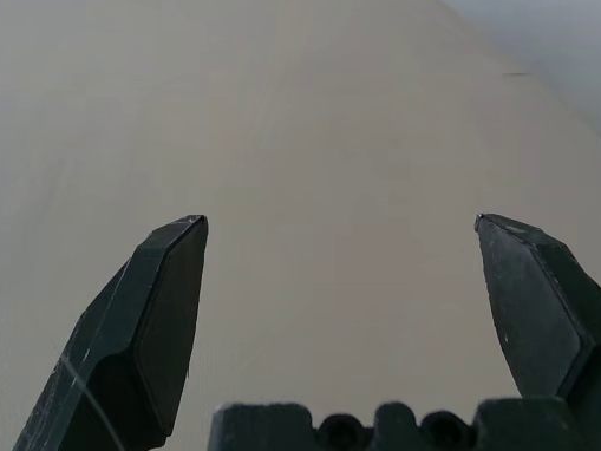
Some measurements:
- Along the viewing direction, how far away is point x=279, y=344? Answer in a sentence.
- The camera is separated from point x=279, y=344 by 20.5 cm.
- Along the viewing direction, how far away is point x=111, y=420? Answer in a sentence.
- The camera is separated from point x=111, y=420 by 7.7 cm.
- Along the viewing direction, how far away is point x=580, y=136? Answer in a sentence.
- The camera is separated from point x=580, y=136 by 35.4 cm.
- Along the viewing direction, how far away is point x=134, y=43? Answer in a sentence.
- The camera is separated from point x=134, y=43 by 47.0 cm.
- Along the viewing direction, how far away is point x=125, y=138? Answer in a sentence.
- The camera is separated from point x=125, y=138 by 33.0 cm.
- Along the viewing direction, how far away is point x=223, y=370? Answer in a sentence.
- The camera is separated from point x=223, y=370 by 19.5 cm.
